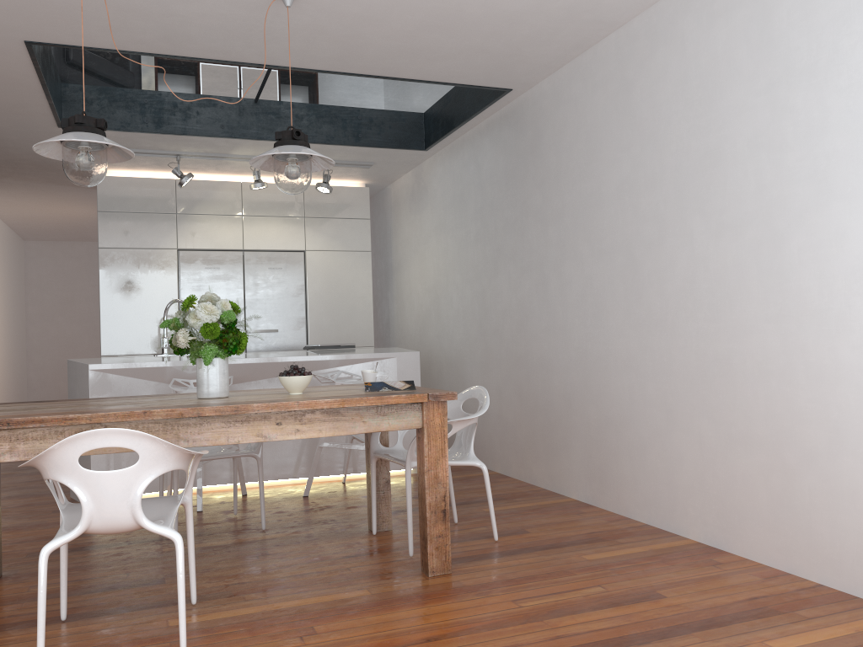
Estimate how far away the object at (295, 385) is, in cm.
318.2
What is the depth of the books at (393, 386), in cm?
332.4
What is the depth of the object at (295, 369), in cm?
318.4
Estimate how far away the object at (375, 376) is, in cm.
360.8
